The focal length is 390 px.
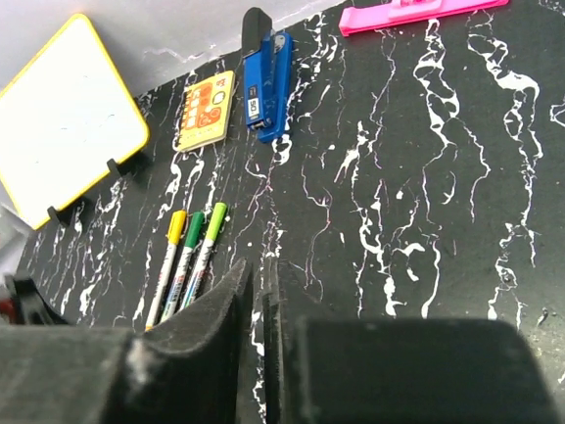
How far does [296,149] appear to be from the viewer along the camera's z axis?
402 millimetres

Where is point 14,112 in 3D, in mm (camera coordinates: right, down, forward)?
(-427, -159, 607)

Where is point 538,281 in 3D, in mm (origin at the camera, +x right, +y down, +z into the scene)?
(162, 44, 241)

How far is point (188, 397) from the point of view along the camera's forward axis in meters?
0.052

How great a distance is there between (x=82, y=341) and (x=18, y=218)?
0.256m

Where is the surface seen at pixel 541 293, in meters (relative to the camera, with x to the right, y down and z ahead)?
(0.162, 0.051, 0.238)

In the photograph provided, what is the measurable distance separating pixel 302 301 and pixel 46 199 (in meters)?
0.640

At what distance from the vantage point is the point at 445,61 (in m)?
0.340

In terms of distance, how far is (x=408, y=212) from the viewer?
30.7 centimetres

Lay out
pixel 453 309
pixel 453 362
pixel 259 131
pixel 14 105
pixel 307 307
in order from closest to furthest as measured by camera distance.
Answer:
pixel 453 362 → pixel 307 307 → pixel 453 309 → pixel 259 131 → pixel 14 105

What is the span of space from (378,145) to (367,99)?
0.184ft

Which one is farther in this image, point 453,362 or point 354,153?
point 354,153

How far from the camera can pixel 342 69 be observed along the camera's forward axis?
40.7 centimetres

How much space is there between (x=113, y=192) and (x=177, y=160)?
0.141 metres

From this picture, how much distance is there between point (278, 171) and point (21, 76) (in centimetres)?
47.3

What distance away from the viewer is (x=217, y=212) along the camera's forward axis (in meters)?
0.420

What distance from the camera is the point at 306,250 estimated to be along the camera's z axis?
348 millimetres

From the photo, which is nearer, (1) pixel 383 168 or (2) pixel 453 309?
(2) pixel 453 309

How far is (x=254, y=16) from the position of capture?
0.431m

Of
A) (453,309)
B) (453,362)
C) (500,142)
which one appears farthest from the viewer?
(500,142)

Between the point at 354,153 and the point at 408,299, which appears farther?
the point at 354,153

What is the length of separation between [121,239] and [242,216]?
21.3cm

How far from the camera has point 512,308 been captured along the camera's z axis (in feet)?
0.798
